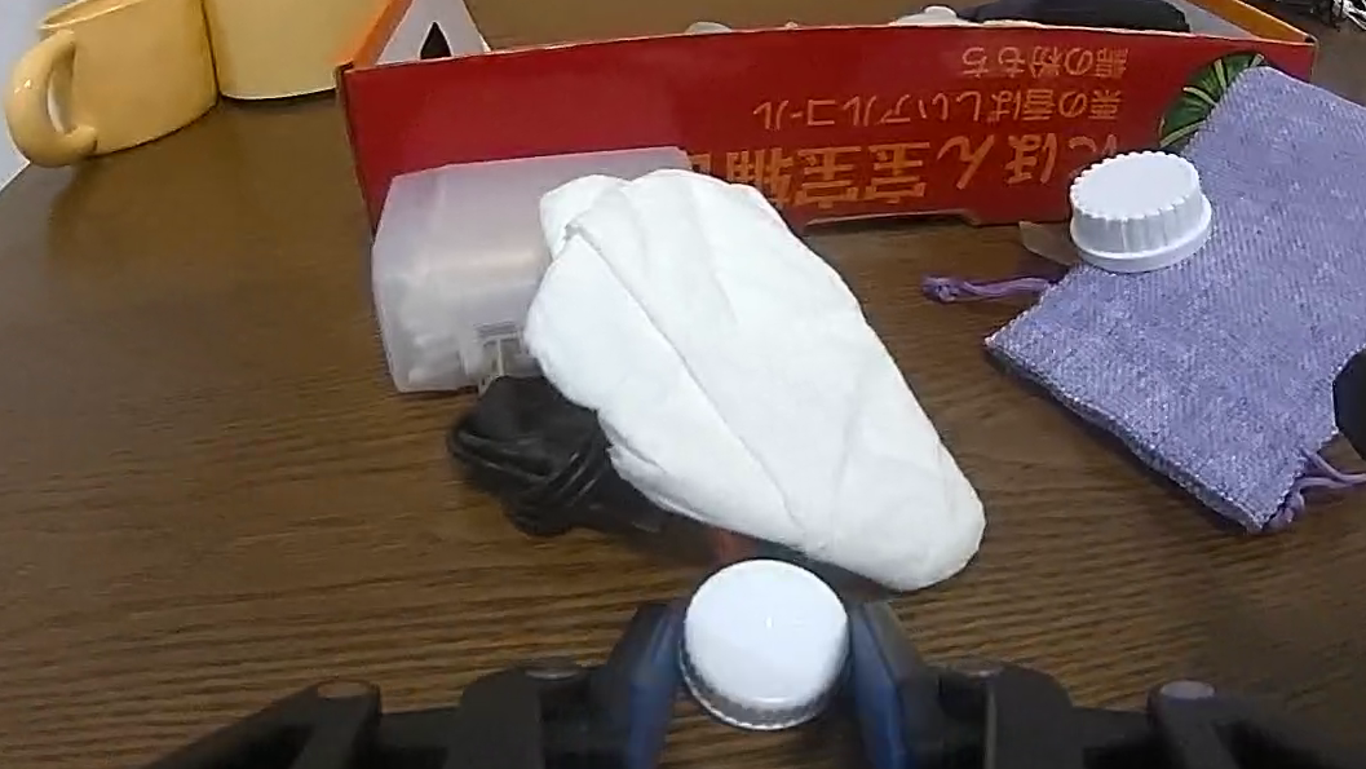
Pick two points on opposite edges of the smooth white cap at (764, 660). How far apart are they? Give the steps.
Physical span ≈ 2.9 cm
Endpoints: (762, 729), (768, 560)
Apparent span = √((768 − 762)² + (729 − 560)²) = 169 px
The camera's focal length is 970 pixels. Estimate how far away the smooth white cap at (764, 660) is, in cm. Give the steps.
Depth = focal length × physical span ÷ apparent span = 970 × 2.9 ÷ 169 = 16.6 cm
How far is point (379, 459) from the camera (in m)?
0.216
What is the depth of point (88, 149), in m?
0.393
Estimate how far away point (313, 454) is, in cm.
21.8
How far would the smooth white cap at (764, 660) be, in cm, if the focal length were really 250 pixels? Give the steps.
Depth = focal length × physical span ÷ apparent span = 250 × 2.9 ÷ 169 = 4.3 cm
